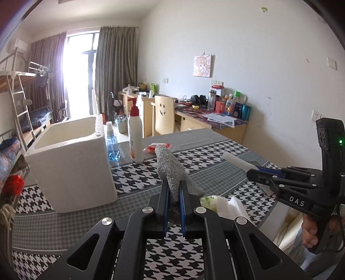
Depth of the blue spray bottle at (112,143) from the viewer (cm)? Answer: 37.0 cm
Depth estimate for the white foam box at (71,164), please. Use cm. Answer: 17.0 cm
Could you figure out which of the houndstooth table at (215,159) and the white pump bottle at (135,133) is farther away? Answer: the houndstooth table
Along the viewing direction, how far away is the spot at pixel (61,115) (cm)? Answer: 209.2 cm
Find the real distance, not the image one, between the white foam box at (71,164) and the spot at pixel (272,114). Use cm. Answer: 127.7 cm
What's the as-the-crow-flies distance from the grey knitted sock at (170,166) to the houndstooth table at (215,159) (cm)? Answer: 36.1 cm
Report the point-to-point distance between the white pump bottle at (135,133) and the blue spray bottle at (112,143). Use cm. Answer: 8.6 cm
